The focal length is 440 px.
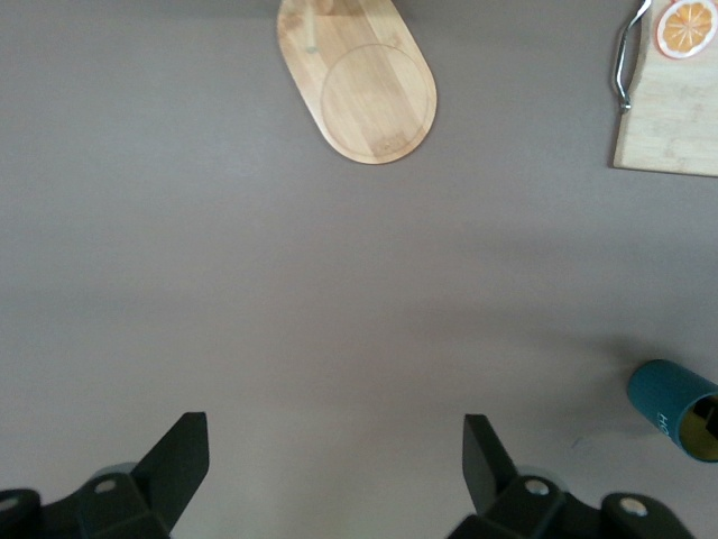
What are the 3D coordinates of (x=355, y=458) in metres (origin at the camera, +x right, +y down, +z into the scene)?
(-0.010, 0.247, 0.581)

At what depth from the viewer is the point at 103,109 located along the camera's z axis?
505 mm

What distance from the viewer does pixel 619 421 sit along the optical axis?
1.844 ft

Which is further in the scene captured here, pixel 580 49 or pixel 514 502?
pixel 580 49

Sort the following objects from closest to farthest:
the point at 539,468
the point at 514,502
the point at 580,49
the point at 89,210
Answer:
1. the point at 514,502
2. the point at 580,49
3. the point at 89,210
4. the point at 539,468

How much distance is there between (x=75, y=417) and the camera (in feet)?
1.91

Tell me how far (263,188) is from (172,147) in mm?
117

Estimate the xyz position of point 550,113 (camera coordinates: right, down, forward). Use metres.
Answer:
(0.214, -0.183, 0.492)

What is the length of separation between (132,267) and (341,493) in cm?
40.5

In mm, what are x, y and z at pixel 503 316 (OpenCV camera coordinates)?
(174, 52, 539)

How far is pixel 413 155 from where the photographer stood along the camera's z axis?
50.5cm

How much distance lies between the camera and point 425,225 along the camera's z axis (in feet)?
1.71

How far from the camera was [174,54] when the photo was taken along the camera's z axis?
0.49 m

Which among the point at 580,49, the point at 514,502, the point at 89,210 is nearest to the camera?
the point at 514,502

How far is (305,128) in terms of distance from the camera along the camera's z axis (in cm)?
50.3

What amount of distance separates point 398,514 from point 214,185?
0.50 meters

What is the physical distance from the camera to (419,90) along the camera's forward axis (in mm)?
484

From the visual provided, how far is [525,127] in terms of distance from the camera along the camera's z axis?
0.50 meters

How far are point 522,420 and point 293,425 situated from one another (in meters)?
0.30

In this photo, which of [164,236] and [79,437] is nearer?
[164,236]

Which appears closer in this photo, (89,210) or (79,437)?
(89,210)

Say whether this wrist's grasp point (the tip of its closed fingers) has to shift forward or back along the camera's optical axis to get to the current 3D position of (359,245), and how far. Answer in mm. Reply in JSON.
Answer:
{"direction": "forward", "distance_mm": 363}

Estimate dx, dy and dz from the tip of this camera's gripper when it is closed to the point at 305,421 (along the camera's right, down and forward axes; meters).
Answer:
(-0.065, 0.132, 0.409)

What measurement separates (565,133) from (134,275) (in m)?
0.55

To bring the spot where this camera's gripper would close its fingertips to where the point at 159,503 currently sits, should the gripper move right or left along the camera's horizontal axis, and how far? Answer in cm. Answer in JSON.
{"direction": "left", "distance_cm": 4.5}

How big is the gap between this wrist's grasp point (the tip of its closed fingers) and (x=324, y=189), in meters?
0.39

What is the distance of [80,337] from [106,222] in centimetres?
15.7
